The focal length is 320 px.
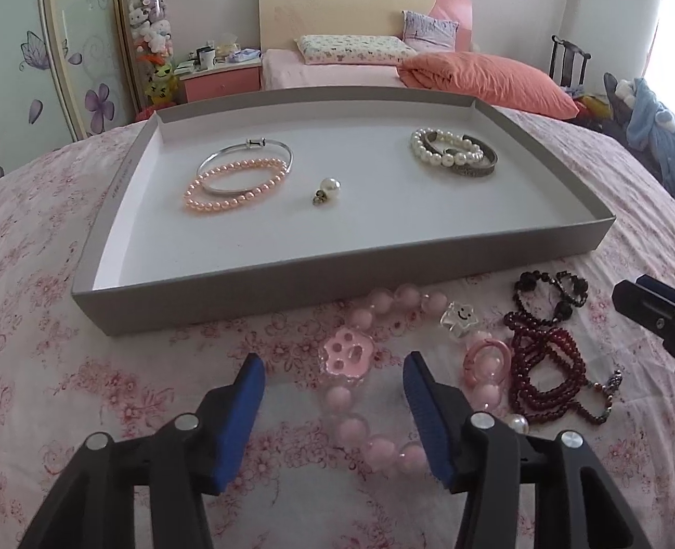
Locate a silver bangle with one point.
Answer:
(255,143)

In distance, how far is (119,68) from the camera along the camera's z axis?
129.2 centimetres

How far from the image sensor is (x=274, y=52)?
1562 mm

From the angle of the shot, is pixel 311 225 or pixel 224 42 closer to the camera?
pixel 311 225

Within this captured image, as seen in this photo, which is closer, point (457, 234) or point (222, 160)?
point (457, 234)

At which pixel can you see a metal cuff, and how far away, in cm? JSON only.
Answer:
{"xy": [479, 166], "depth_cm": 22.4}

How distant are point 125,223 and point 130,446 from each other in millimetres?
148

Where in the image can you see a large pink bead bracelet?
[352,422]

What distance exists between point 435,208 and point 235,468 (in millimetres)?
182

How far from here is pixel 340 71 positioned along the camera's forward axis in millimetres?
1331

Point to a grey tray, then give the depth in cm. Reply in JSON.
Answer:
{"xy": [284, 280], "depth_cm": 12.5}

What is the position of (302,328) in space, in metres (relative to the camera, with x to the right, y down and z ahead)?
(-0.015, 0.024, 0.140)

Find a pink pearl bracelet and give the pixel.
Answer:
[232, 184]

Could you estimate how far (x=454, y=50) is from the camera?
172.0cm

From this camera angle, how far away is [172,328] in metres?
0.134

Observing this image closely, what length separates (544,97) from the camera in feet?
3.152

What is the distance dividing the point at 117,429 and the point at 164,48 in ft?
6.804

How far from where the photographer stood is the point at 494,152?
0.241 m

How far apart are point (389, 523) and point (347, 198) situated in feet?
0.578

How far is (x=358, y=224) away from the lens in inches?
7.22

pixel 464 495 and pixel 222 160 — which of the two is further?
pixel 222 160

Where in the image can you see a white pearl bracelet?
(445, 148)

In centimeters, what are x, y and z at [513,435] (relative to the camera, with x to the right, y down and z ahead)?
(4.6, 4.1, 6.6)
